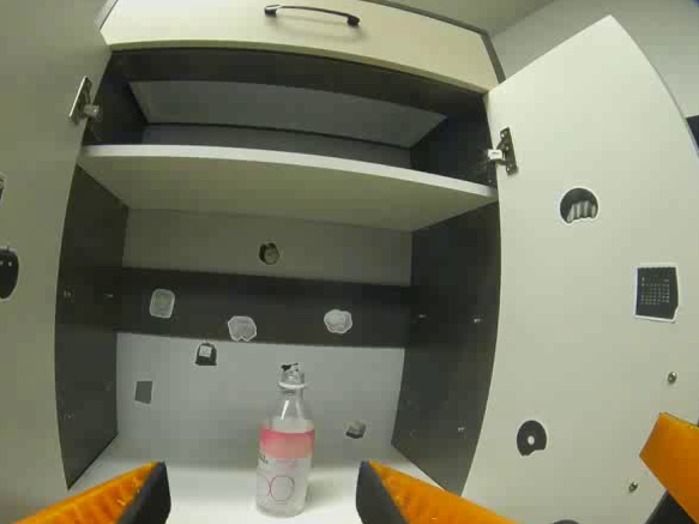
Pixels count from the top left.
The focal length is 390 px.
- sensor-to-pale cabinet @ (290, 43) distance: 37 centimeters.
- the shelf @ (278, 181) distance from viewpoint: 45 centimeters.
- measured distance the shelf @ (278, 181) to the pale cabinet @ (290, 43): 19 centimeters.
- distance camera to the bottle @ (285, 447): 35 centimeters.
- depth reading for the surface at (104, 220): 45 centimeters.
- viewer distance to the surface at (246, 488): 41 centimeters.
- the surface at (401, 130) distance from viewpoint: 62 centimeters.
